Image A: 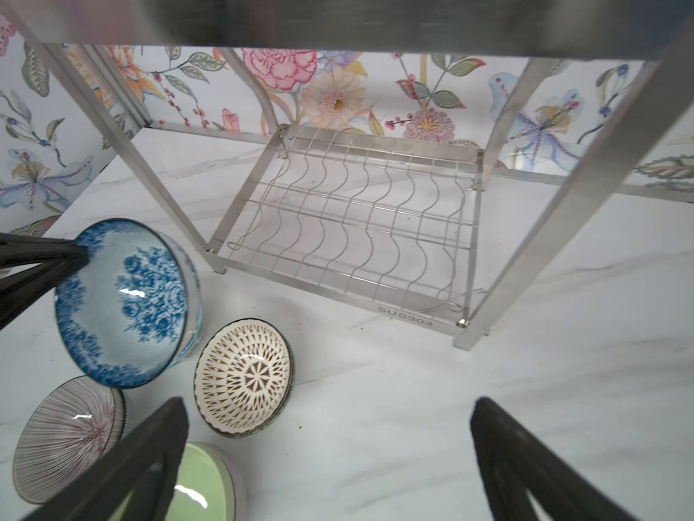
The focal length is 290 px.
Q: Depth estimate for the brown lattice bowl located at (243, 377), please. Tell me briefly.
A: 14.6 in or so.
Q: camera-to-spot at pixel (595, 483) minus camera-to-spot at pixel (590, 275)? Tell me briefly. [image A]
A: Looks like -4.1 in.
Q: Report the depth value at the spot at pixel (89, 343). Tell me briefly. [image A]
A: Roughly 8.8 in.
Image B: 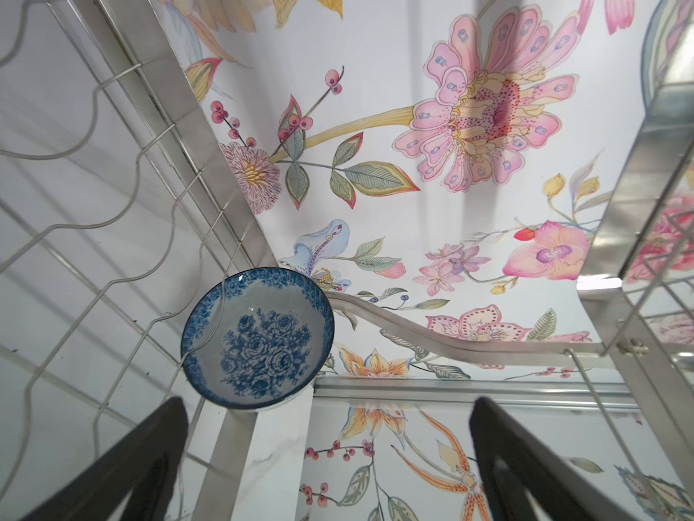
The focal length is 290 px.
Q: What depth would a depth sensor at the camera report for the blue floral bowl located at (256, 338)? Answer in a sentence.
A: It's about 10.6 in away.
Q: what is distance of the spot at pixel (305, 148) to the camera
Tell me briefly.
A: 12.0 in.
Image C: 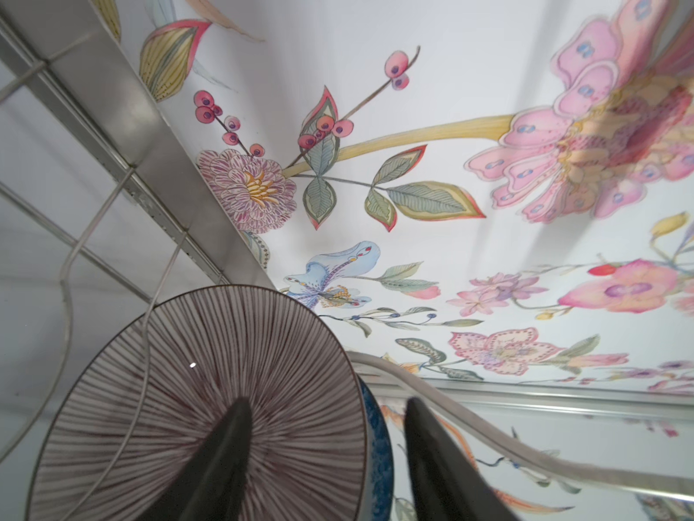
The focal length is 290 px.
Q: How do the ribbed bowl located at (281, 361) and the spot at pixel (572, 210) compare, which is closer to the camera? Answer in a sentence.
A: I'd say the ribbed bowl located at (281, 361).
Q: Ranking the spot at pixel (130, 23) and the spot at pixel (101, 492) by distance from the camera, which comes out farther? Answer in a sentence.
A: The spot at pixel (130, 23) is farther.
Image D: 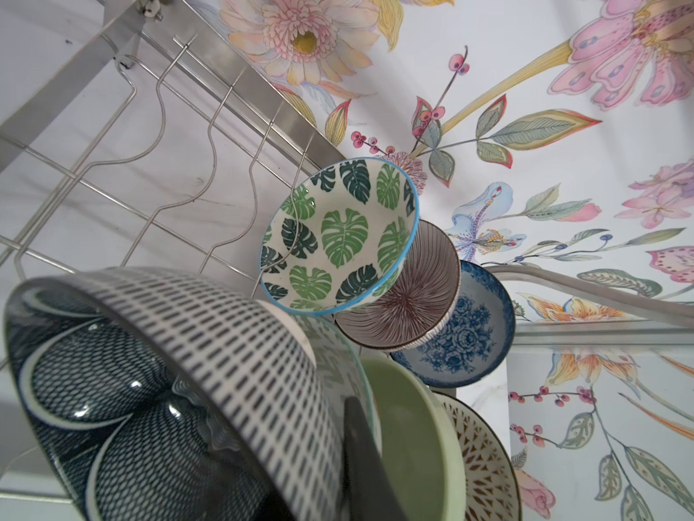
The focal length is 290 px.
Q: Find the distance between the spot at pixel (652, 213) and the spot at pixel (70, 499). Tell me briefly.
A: Best guess: 20.7 in.
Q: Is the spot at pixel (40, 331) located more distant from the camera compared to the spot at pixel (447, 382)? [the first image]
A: Yes
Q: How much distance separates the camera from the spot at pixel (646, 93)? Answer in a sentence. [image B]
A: It's roughly 10.0 in from the lens.
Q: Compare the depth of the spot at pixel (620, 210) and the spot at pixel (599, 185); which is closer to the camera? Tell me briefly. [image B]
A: Going with the spot at pixel (620, 210).
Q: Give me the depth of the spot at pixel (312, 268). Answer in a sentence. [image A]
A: It's about 18.2 in away.
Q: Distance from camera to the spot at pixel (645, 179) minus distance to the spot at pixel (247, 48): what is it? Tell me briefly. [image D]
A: by 2.3 in
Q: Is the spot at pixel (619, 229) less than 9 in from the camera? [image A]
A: No
